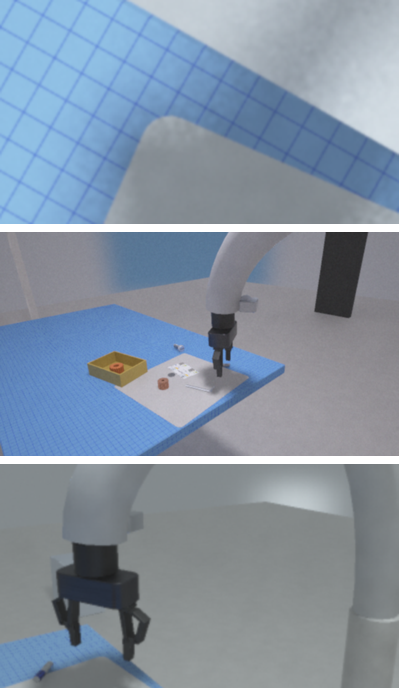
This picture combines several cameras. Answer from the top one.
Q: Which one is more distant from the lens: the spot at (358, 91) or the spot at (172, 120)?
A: spot at (358, 91)
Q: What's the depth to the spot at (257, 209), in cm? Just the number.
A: 19.5
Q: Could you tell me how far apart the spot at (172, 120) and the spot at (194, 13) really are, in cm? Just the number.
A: 67.9
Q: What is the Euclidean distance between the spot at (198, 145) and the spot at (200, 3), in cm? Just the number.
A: 68.5
